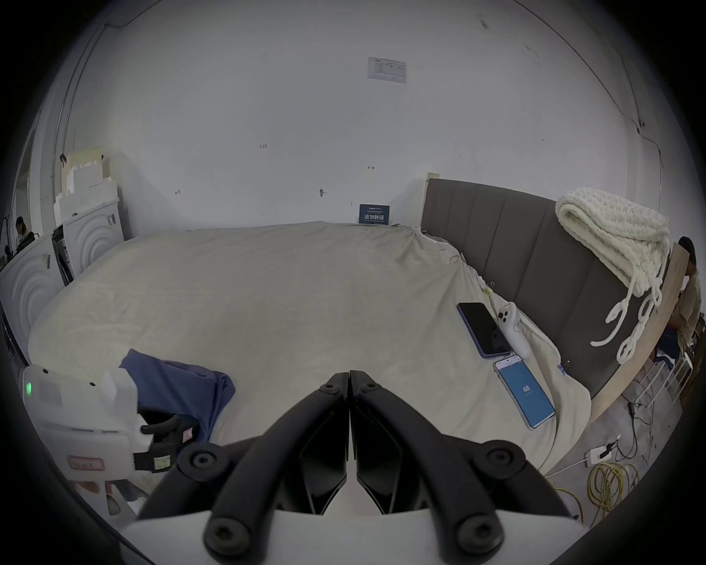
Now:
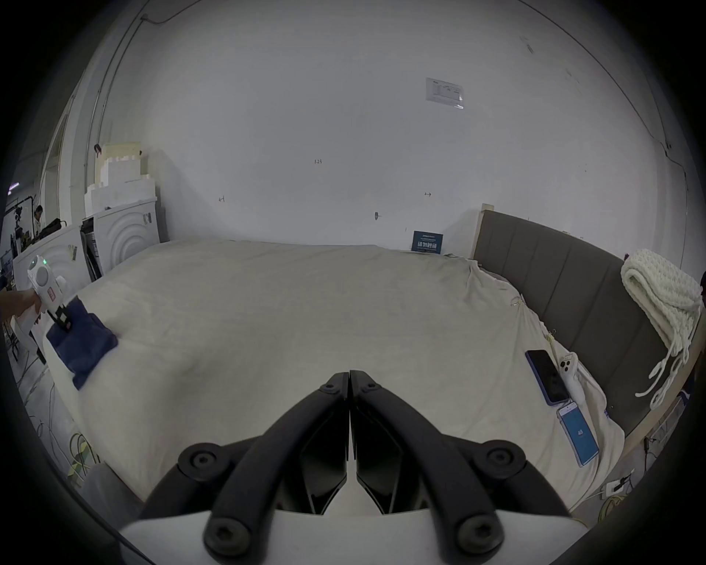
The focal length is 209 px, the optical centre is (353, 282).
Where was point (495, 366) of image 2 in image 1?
[416, 317]
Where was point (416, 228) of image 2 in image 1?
[362, 202]
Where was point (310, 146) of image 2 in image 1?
[256, 132]
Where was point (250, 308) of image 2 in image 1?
[193, 282]
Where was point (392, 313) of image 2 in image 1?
[318, 274]
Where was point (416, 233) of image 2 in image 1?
[362, 206]
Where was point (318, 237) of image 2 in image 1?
[268, 218]
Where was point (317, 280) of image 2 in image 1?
[256, 253]
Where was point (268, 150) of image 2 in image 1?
[217, 140]
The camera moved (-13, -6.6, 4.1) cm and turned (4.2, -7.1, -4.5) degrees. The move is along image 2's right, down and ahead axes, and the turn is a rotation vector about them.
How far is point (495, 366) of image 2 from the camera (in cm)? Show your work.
In image 1: (416, 317)
Lens distortion: too large to triangulate
Depth by eye ≈ 36.4 cm
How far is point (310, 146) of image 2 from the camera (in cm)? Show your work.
In image 1: (256, 132)
Lens distortion: too large to triangulate
Depth by eye ≈ 96.2 cm
